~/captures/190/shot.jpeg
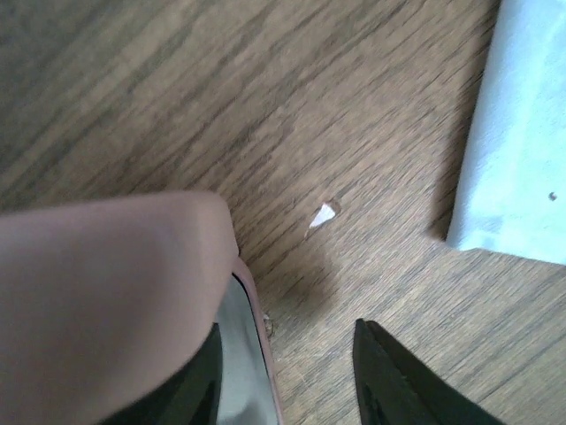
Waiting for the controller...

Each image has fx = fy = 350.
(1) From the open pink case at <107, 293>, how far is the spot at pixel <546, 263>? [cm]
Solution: Straight line: 13.8 cm.
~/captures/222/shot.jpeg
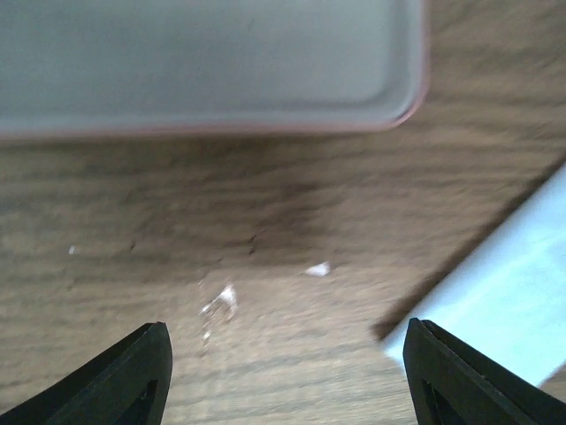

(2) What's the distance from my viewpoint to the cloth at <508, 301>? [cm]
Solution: Close to 14.7 cm.
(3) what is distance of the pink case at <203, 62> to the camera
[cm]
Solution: Estimated at 12.6 cm.
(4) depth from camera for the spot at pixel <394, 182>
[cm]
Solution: 13.7 cm.
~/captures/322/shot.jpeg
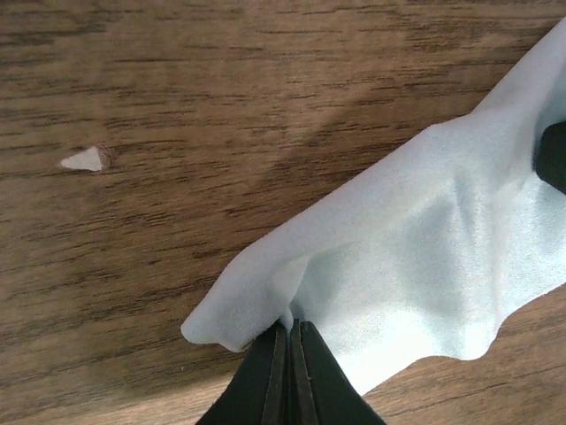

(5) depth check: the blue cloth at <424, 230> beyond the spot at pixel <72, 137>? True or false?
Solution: true
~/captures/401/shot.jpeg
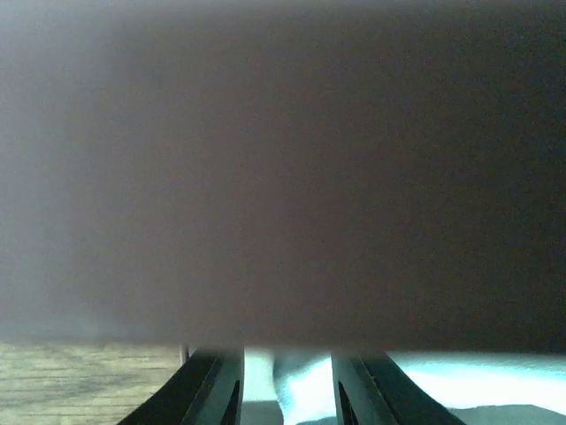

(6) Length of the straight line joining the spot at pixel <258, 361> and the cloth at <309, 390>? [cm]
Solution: Straight line: 1.7 cm.
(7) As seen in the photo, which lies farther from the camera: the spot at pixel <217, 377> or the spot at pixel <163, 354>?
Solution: That's the spot at pixel <163, 354>.
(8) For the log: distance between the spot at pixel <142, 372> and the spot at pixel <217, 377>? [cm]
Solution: Looks like 5.1 cm.
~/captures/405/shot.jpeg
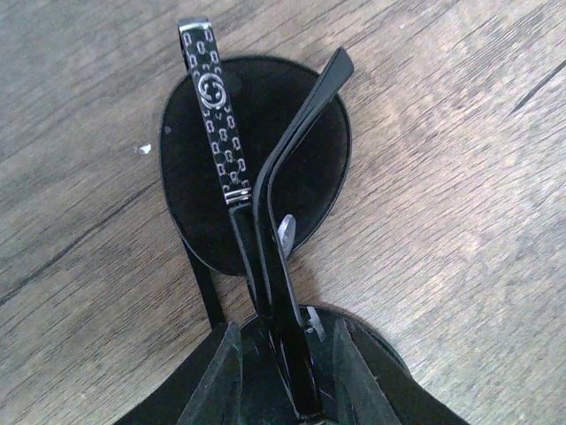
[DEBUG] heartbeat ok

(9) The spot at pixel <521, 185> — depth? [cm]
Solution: Around 11.6 cm.
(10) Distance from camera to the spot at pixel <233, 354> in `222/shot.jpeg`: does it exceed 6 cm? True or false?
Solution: true
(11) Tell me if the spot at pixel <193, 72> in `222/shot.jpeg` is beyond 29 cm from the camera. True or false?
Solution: false
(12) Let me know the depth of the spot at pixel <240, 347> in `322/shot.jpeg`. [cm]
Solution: That's 8.7 cm.
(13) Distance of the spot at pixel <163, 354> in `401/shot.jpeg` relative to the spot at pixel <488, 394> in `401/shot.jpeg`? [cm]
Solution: They're about 9.8 cm apart.
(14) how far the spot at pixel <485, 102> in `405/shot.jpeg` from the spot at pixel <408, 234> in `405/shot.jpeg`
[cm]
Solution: Estimated: 5.1 cm.
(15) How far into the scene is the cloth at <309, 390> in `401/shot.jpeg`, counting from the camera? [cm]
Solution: I'd estimate 10.2 cm.
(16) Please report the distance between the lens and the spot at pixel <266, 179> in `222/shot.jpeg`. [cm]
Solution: About 13.3 cm from the camera.
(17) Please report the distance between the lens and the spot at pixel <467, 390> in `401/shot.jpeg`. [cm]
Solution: 10.0 cm or so.
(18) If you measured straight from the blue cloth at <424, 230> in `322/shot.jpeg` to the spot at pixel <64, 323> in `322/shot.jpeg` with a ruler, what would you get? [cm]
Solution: 9.4 cm or so.
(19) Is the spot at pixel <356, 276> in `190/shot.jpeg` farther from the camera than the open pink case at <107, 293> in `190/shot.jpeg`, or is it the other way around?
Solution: The spot at pixel <356, 276> in `190/shot.jpeg` is the more distant one.
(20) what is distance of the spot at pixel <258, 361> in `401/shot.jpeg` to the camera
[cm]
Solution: The spot at pixel <258, 361> in `401/shot.jpeg` sits about 10.3 cm away.
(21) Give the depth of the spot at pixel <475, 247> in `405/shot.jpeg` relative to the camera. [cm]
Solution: Looks like 11.5 cm.
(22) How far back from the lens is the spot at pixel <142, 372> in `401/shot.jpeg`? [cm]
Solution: Maybe 10.8 cm.
